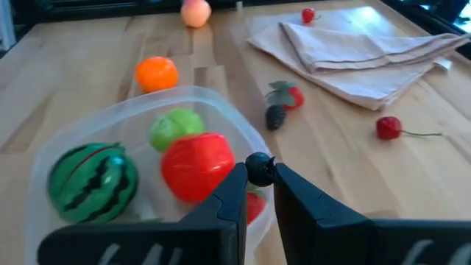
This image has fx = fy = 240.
### closer to the fingers: the strawberry at (287, 96) or the green apple at (179, 124)
The green apple.

### closer to the fingers: the small dark berry at (259, 162) or the striped melon at (92, 181)
The small dark berry.

